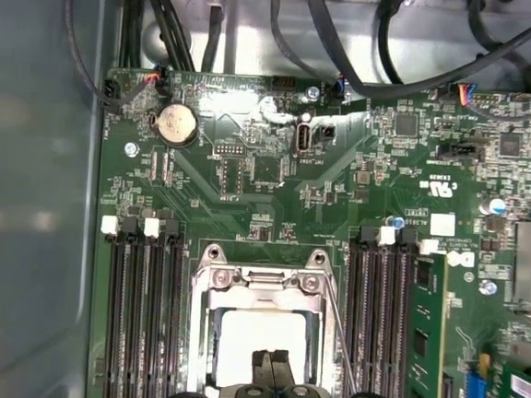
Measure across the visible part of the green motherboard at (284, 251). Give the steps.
True size ~ 22.6 cm
Edges: (96, 251), (514, 251)
Apparent size = 514 - 96 = 418 px
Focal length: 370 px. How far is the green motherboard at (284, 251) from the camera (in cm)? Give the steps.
Depth = focal length * true size / apparent size = 370 * 22.6 / 418 = 20.0 cm
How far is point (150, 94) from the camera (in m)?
0.196
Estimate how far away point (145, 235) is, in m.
0.176
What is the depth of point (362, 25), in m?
0.212
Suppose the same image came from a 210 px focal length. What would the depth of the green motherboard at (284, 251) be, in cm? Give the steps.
Depth = focal length * true size / apparent size = 210 * 22.6 / 418 = 11.4 cm
